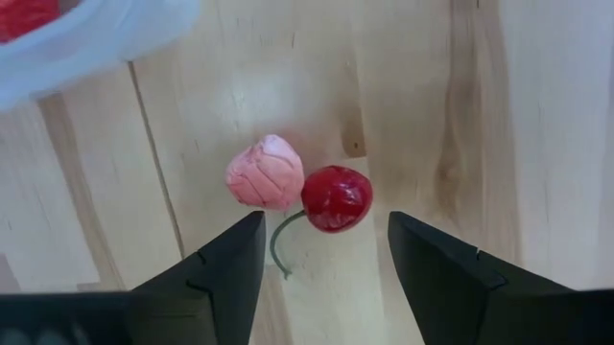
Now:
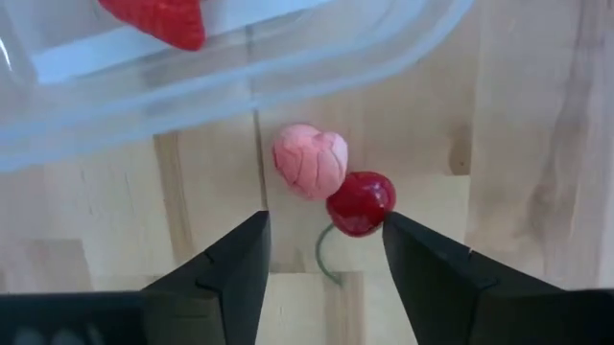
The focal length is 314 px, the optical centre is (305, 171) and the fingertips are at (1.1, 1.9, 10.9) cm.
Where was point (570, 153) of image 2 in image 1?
[468, 121]
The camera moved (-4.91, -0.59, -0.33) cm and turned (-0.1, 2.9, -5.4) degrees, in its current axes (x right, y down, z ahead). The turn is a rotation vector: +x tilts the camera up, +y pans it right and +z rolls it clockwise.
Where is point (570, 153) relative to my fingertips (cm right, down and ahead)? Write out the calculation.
In image 1: (468, 121)
Lens distortion: small
With the camera's turn undone = (468, 121) rotated by (0.1, -2.9, 5.4) degrees = (452, 136)
Shift in x = 452 - 570 = -118 px
Pixels from centre = 452 - 305 = 147 px
Depth = (focal length · move right - pixels from centre · move ahead) / shift = (314 · (-4.91) - 147 · (-0.33)) / (-118) = (-1541.74 - (-48.51)) / (-118) = -1493.23 / (-118) = 12.7 cm
Right of the camera ≈ 10.9 cm
Down from the camera ≈ -0.7 cm
Offset = (right, down, depth) - fingertips = (10.9, -0.7, 12.7) - (1.1, 1.9, 10.9) = (9.8, -2.6, 1.8) cm
Would closing now pinch that exact spot? no
